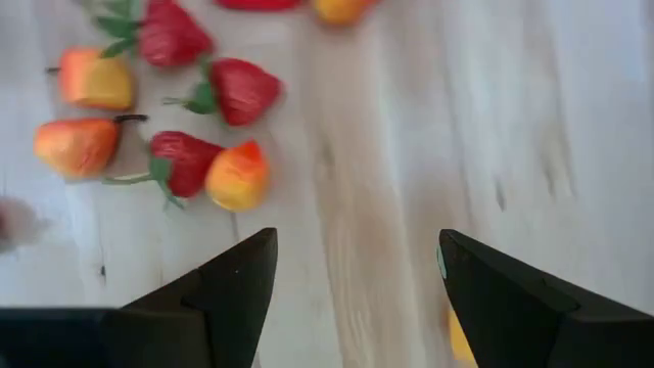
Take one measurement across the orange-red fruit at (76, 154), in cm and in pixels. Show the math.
Actual size ≈ 2.8 cm
Edges: (76, 119), (76, 178)
Size in pixels = 178 − 119 = 59 px
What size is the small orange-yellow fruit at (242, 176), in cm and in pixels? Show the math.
Actual size ≈ 3.0 cm
Edges: (207, 190), (269, 167)
Size in pixels = √((269 − 207)² + (190 − 167)²) = 66 px
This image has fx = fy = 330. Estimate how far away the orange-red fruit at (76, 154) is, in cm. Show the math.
Depth = focal length × actual size / size in pixels = 330 × 2.8 / 59 = 15.7 cm
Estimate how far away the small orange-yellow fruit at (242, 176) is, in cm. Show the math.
Depth = focal length × actual size / size in pixels = 330 × 3.0 / 66 = 15.0 cm
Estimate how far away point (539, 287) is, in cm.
6.6
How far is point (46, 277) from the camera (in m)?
0.179
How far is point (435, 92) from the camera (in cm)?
17.0
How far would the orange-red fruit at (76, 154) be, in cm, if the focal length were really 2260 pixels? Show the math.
Depth = focal length × actual size / size in pixels = 2260 × 2.8 / 59 = 107.3 cm
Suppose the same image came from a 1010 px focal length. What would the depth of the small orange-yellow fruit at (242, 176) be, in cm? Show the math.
Depth = focal length × actual size / size in pixels = 1010 × 3.0 / 66 = 45.9 cm
